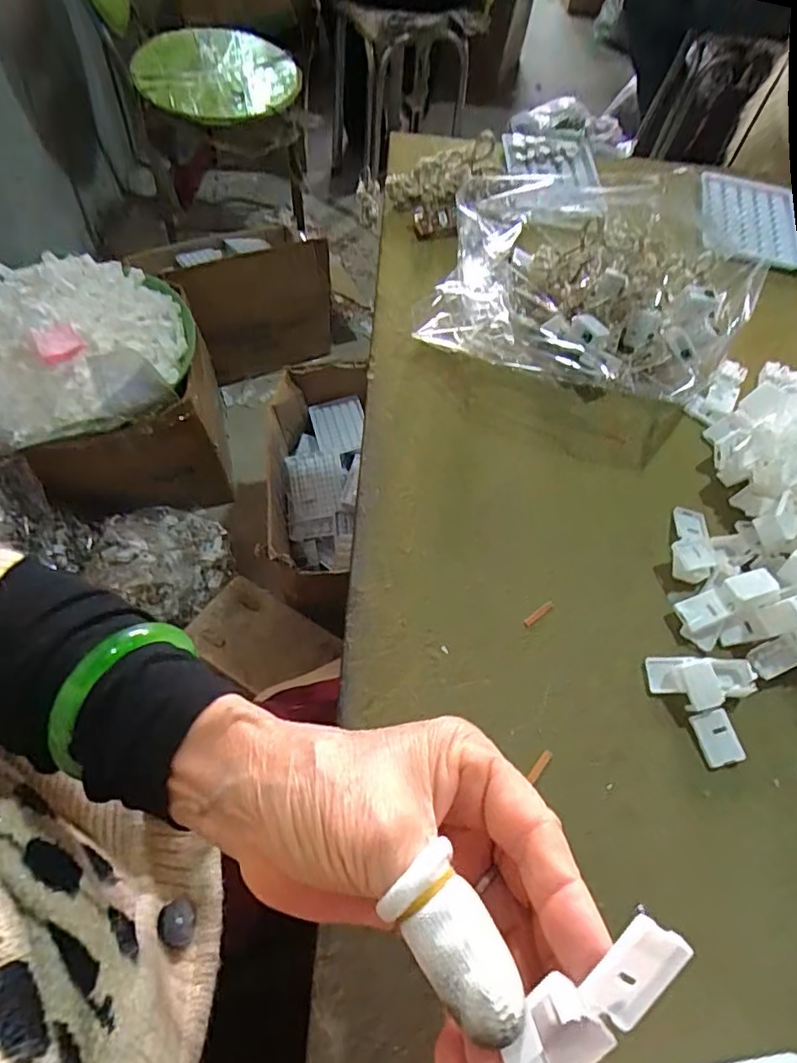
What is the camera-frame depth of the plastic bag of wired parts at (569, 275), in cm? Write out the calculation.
Edge pixels: (457, 220), (758, 300)
Actual span across the view ≈ 23.6 cm
Span in the image = √((758 − 457)² + (300 − 220)²) = 311 px
Focal length ≈ 570 px
Depth = focal length × actual span / span in the image = 570 × 23.6 / 311 = 43.3 cm
